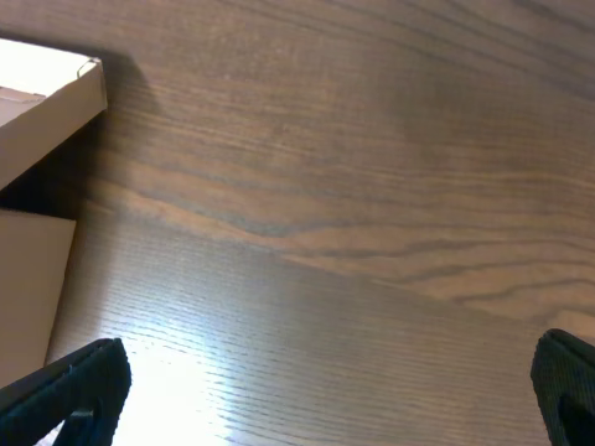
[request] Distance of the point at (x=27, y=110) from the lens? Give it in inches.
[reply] Approx. 10.1 in
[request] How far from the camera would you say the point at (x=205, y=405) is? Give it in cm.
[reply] Approx. 32.4 cm
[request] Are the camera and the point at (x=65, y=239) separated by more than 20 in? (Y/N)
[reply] N
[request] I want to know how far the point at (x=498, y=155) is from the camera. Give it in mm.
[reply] Approx. 320 mm
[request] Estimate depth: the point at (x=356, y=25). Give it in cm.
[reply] Approx. 33.3 cm
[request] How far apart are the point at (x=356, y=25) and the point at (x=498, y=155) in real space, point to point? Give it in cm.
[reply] Approx. 16.1 cm
